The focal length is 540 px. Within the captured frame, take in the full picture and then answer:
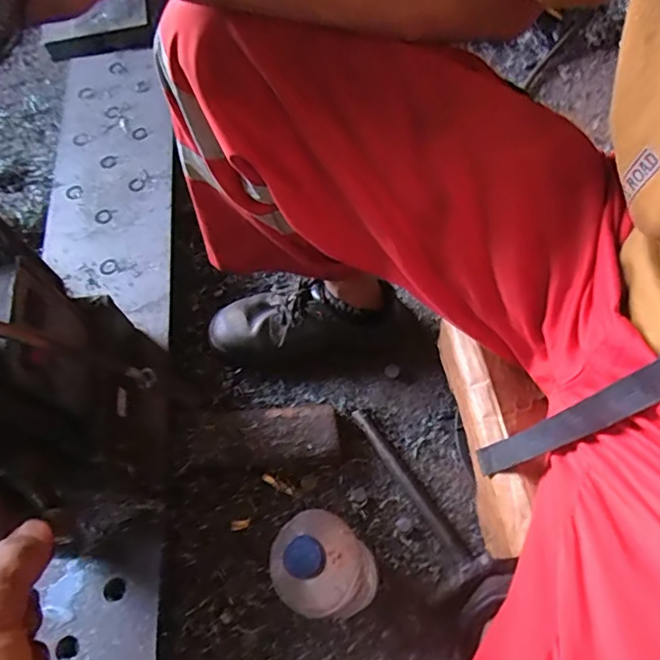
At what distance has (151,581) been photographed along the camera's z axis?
2.037 feet

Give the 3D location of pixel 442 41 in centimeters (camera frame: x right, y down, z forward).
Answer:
(8.1, -20.9, 39.0)

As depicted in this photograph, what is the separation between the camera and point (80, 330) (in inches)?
23.96

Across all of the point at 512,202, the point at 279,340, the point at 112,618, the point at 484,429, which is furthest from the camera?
the point at 279,340

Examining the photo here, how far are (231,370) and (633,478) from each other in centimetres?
54.1

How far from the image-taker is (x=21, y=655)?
179mm

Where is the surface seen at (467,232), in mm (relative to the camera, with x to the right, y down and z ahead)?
(114, -81, 447)

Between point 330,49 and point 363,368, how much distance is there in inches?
20.09

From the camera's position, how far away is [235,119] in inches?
15.37

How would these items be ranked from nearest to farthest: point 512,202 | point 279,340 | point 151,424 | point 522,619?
point 522,619 → point 512,202 → point 151,424 → point 279,340

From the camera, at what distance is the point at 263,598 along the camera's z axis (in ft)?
2.201

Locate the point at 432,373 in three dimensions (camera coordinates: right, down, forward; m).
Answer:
(0.152, 0.064, 0.798)

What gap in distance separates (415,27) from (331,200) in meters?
0.153

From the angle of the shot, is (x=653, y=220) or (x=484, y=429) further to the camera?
(x=484, y=429)

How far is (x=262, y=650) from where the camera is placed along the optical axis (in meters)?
0.653

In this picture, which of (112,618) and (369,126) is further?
(112,618)

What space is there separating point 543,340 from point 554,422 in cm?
7.3

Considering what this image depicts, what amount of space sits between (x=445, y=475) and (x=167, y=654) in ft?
1.335

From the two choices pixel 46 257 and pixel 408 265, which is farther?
pixel 46 257

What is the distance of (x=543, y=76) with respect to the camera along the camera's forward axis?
103.2 cm

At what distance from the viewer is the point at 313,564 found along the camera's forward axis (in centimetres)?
41.8

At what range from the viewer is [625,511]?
1.220ft

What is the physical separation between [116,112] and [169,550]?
70.9 cm
